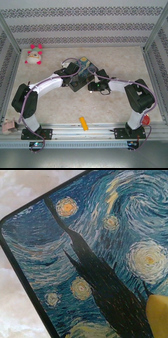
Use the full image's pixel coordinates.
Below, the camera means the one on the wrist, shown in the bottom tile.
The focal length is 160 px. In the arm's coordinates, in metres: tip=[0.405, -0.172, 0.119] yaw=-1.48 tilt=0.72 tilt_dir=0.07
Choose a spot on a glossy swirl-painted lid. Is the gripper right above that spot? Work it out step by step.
Glossy swirl-painted lid: pixel (120, 246)
Where the gripper would land: (64, 299)
Error right in the picture ≈ 0.043 m
Error up in the picture ≈ 0.038 m
Picture right, in the arm's axes = (cos(yaw), sin(yaw)) = (cos(-1.48), sin(-1.48)) = (0.091, -0.996)
Picture up, in the arm's axes = (-sin(yaw), cos(yaw)) = (0.996, 0.091)
Move = error right × picture right + error up × picture up = 0.043 × (0.091, -0.996) + 0.038 × (0.996, 0.091) = (0.042, -0.039) m
Target = tip + move = (0.405, -0.172) + (0.042, -0.039) = (0.447, -0.211) m
Distance to move = √(0.042² + (-0.039)²) = 0.057 m
Lined up (within 0.02 m)? 0.057 ≥ 0.02, so no
